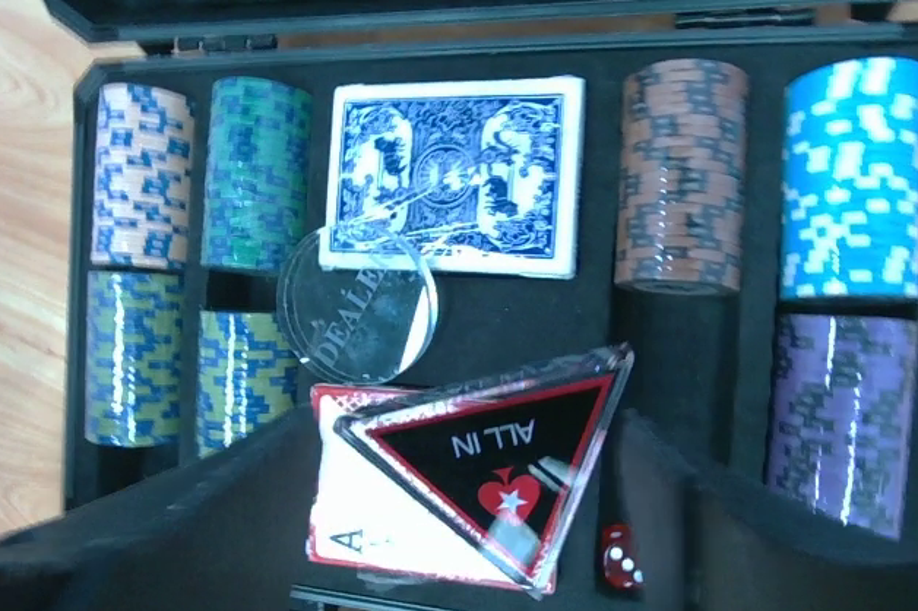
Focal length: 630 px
side offset from the fingertips to the red die seen at (619, 556): Right: 4.9 cm
lens-to-red die seen at (619, 556) distance: 21.6 cm
